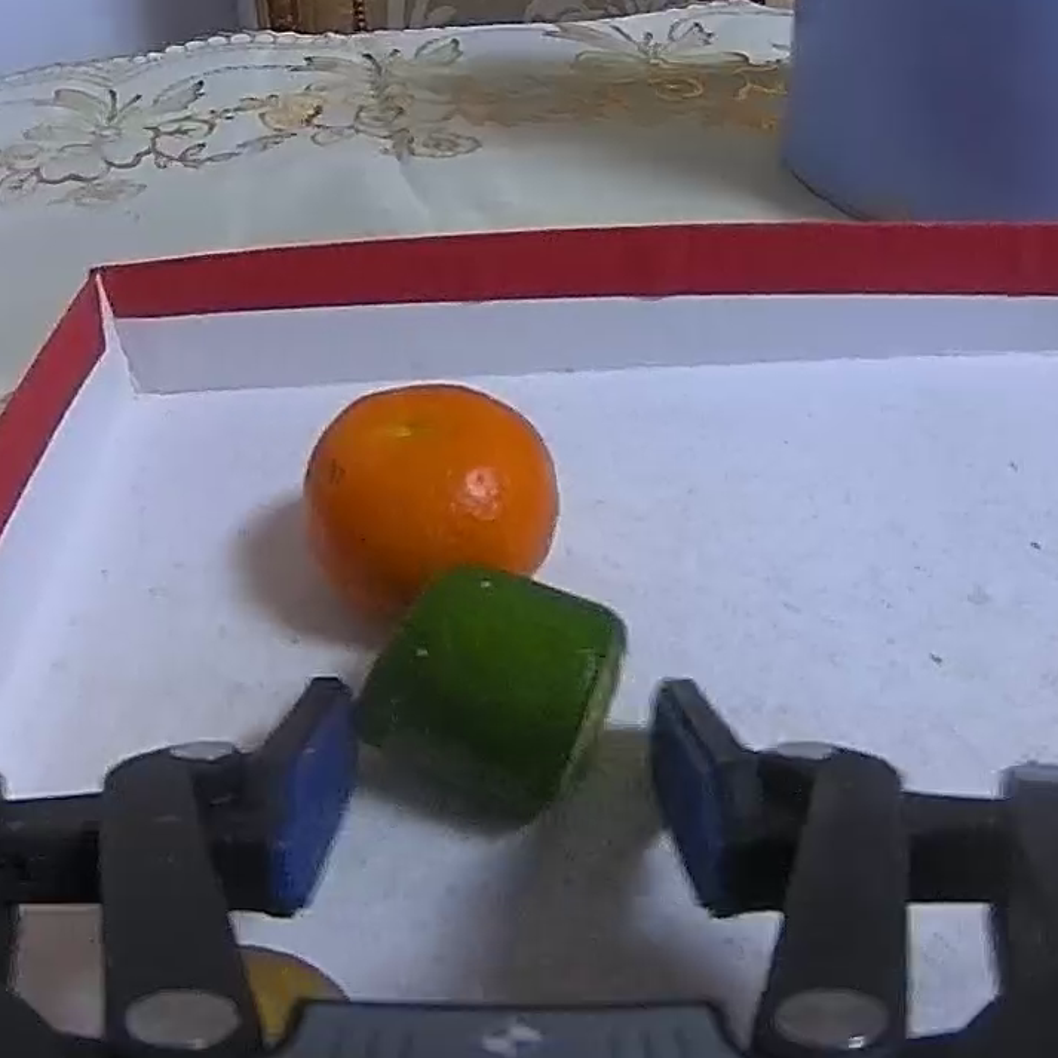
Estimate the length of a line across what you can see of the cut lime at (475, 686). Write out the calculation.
Actual span ~ 3.3 cm
Opposite edges: (382, 652), (599, 733)
Apparent span = sqrt((599 - 382)**2 + (733 - 652)**2) = 232 px
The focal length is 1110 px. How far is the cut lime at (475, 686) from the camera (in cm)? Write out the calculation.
Depth = focal length * actual span / apparent span = 1110 * 3.3 / 232 = 15.8 cm
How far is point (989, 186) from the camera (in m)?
0.30
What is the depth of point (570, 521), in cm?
21.8
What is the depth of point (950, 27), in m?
0.28
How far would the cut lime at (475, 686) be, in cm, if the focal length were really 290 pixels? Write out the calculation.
Depth = focal length * actual span / apparent span = 290 * 3.3 / 232 = 4.1 cm
